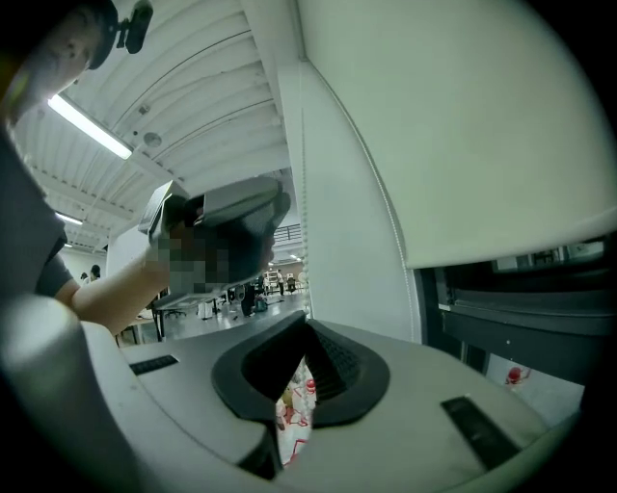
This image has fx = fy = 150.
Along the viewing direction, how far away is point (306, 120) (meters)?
approximately 0.403m

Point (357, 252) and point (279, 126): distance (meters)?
approximately 1.729m

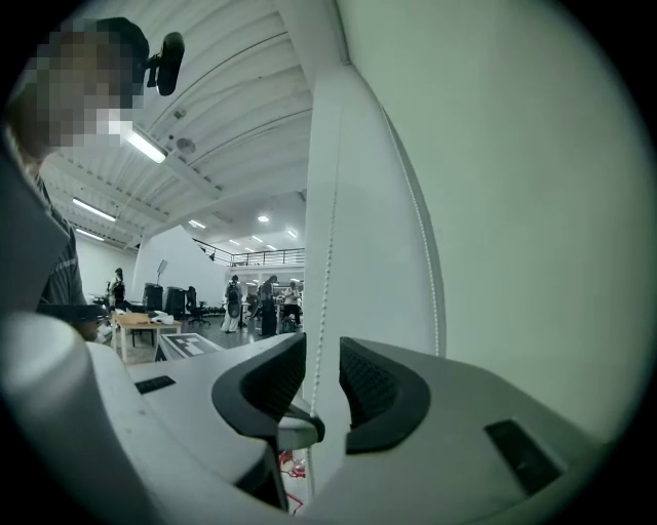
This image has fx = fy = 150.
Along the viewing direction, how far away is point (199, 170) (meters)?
approximately 1.525m

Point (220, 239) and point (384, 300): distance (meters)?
approximately 4.978m

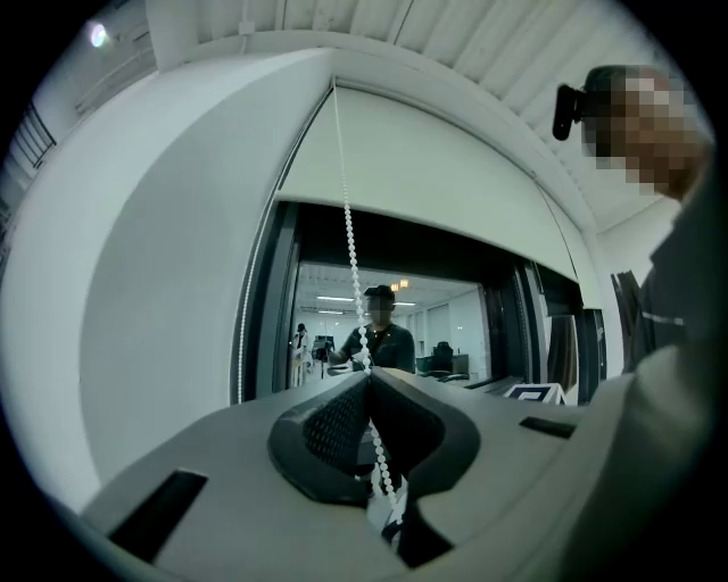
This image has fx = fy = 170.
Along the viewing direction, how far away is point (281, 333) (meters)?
approximately 0.312m

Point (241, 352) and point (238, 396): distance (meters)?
approximately 0.074m

